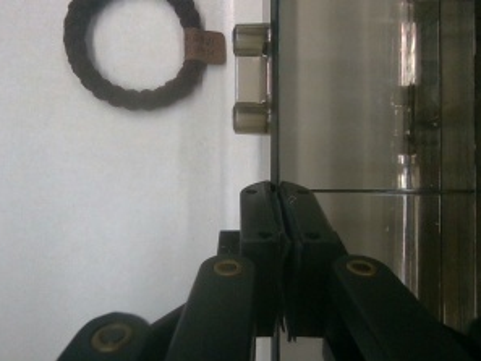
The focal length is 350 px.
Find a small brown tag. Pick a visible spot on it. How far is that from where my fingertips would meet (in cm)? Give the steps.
Where the fingertips would meet: pixel (267, 214), depth ≈ 11.2 cm
Small brown tag: pixel (204, 42), depth ≈ 15.1 cm
Forward = object depth - fingertip depth = 15.1 - 11.2 = 3.9 cm
Right of the fingertips ≈ -2.4 cm
Down from the fingertips ≈ -7.1 cm
Total distance = √(forward² + right² + down²) = √(3.9² + (-2.4)² + (-7.1)²) = 8.4 cm
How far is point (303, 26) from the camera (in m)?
0.16
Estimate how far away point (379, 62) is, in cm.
16.4
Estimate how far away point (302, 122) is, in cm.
16.0
